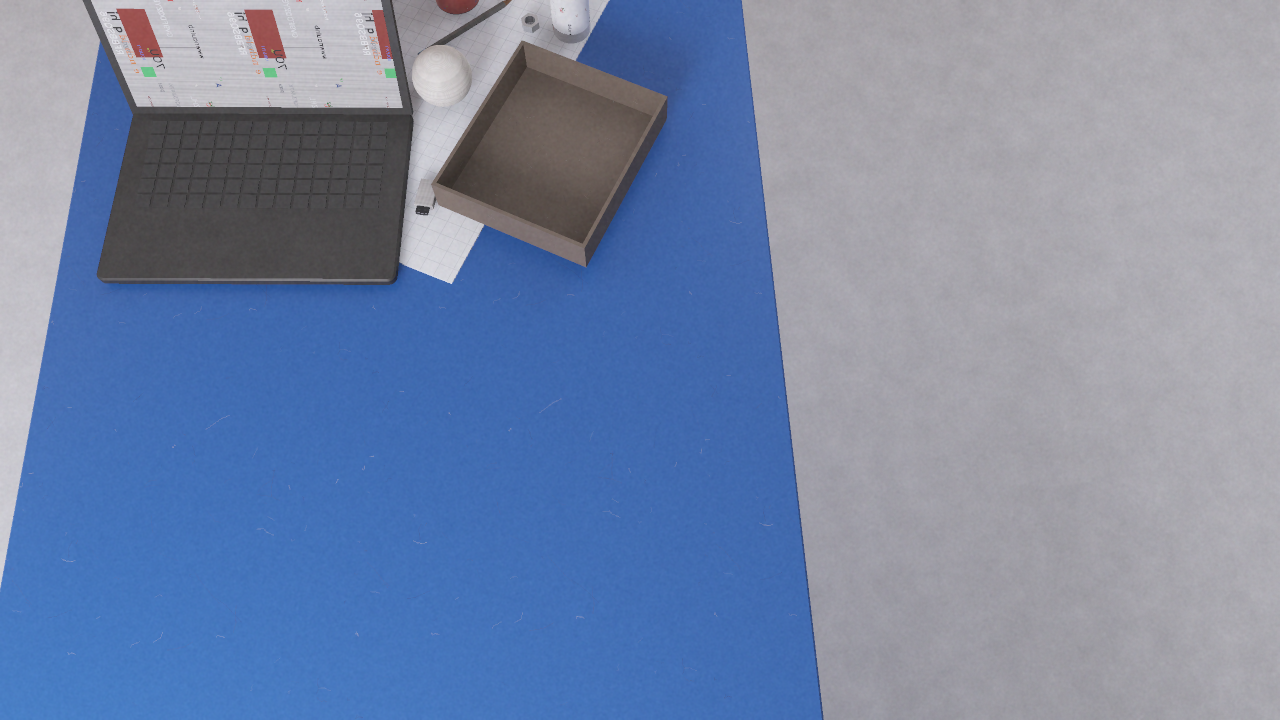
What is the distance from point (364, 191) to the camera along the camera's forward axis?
3.576 feet

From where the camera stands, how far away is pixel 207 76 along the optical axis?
3.579ft

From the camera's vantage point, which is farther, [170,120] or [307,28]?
[170,120]

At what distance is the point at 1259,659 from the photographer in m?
1.775

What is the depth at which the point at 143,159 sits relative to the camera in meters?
1.104

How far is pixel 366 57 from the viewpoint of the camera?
1.073 metres

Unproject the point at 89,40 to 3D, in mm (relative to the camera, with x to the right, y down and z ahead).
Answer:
(-1249, -725, 2270)

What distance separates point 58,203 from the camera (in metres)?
2.112

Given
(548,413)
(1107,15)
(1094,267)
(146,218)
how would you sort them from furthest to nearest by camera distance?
(1107,15)
(1094,267)
(146,218)
(548,413)

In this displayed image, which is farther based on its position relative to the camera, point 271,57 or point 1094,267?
point 1094,267

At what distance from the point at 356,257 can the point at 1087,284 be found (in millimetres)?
1569

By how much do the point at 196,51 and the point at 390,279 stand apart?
1.062 feet

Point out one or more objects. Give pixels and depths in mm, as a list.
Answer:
- tray (551,152): 1120 mm
- laptop (257,141): 1112 mm

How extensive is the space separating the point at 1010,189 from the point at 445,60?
144.6 cm

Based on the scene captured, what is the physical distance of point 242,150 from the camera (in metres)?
1.108

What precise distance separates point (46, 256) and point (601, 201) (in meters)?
1.530

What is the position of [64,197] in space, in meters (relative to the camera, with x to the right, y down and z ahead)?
(-1.218, -0.344, 2.118)

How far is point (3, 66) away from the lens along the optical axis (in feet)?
7.358
